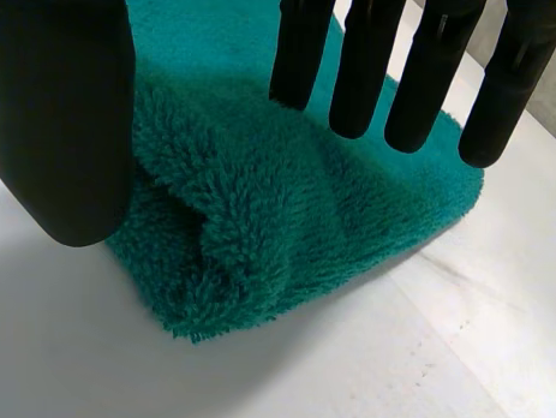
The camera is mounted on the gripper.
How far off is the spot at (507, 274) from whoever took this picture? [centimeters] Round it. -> Close to 25 cm.
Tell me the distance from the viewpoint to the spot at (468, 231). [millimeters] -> Roughly 258 mm.
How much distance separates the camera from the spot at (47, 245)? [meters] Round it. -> It's about 0.12 m away.
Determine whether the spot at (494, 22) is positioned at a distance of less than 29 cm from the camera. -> No.
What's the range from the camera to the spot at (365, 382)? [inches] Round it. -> Roughly 6 in from the viewpoint.
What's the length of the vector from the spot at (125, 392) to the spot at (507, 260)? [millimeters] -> roughly 227 mm
